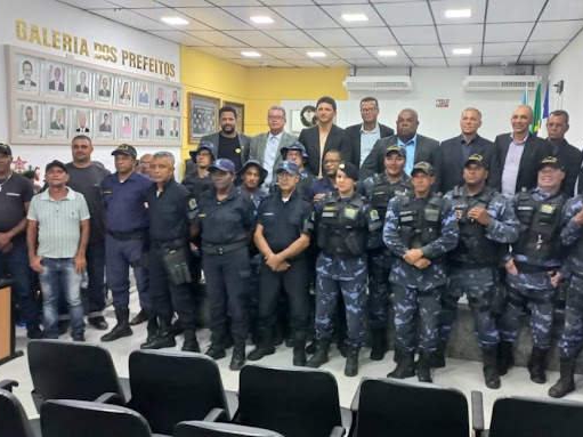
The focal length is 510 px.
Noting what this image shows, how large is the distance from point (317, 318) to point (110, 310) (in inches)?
96.7

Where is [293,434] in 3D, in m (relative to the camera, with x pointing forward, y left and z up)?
(2.12, -0.01, -0.90)

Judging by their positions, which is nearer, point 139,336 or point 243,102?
point 139,336

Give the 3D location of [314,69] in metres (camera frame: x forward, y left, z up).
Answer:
(10.14, -0.46, 3.00)

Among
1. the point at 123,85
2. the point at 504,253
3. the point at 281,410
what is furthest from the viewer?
the point at 123,85

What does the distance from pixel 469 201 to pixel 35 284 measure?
364 centimetres

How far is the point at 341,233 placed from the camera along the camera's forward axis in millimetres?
3510

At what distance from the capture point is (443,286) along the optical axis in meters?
3.44

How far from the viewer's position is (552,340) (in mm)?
3596

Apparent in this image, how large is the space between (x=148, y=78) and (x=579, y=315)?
20.8 ft

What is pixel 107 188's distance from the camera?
4227mm

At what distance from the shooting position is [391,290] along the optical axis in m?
3.87

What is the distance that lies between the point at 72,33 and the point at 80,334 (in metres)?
3.66

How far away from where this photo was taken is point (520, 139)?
381cm

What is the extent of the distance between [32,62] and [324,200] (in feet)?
12.2

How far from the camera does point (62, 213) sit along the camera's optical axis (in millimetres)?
4099

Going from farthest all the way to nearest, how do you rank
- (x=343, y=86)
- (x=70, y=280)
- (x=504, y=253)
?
(x=343, y=86) → (x=70, y=280) → (x=504, y=253)

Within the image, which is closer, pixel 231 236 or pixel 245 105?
pixel 231 236

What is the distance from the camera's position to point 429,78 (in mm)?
9482

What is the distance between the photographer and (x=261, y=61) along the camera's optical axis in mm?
9567

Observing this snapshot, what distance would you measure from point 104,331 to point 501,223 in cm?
347

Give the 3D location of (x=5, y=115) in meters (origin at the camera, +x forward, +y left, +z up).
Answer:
(5.17, 2.83, 1.02)

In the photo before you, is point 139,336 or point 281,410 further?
point 139,336
